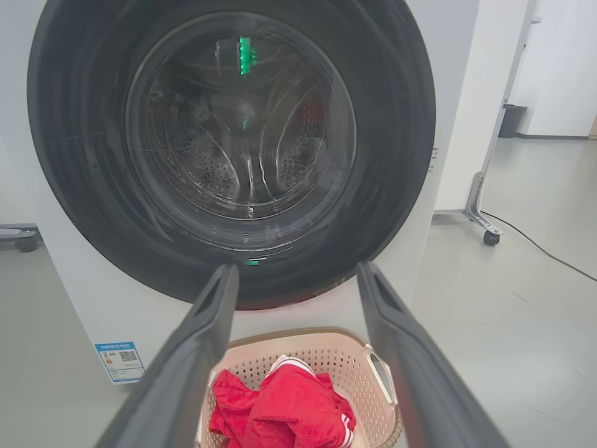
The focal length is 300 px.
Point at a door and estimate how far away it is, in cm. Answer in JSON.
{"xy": [232, 144], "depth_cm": 42.8}
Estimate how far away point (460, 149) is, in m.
1.049
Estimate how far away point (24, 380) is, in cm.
58.4
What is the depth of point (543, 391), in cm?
58.2
